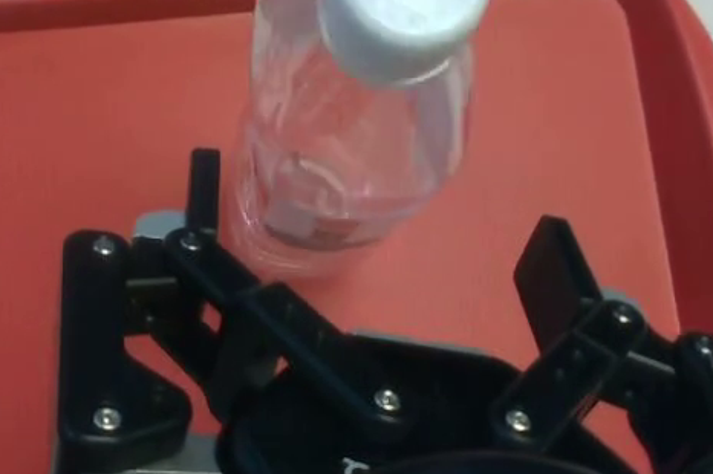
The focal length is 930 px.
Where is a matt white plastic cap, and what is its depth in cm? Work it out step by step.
Position in the image: (404, 8)
Opposite edges: (319, 20), (479, 20)
Size in pixels = 479 - 319 = 160 px
Real size ≈ 3.6 cm
Depth = focal length × real size / size in pixels = 930 × 3.6 / 160 = 20.9 cm
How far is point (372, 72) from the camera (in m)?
0.21
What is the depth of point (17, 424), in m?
0.40
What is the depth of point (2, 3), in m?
0.40
